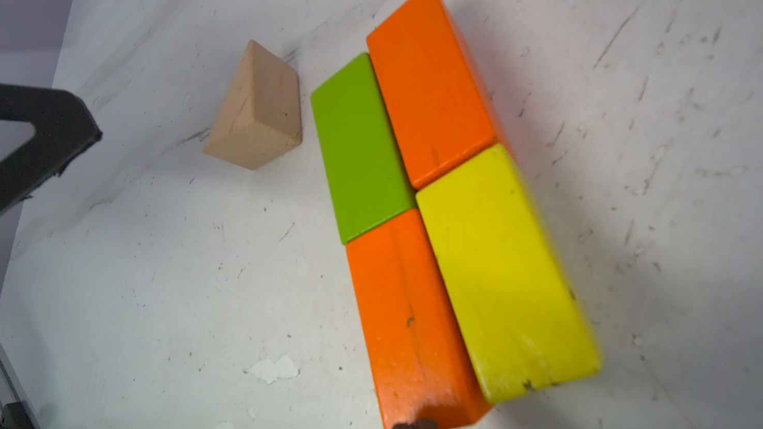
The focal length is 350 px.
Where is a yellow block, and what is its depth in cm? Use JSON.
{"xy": [528, 335], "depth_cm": 8.6}
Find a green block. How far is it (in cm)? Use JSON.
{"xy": [370, 187], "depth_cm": 11.7}
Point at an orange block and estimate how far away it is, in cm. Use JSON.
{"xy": [418, 357], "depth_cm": 10.0}
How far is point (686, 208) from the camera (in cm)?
9.8
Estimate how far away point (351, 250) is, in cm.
11.8
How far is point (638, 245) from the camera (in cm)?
10.3
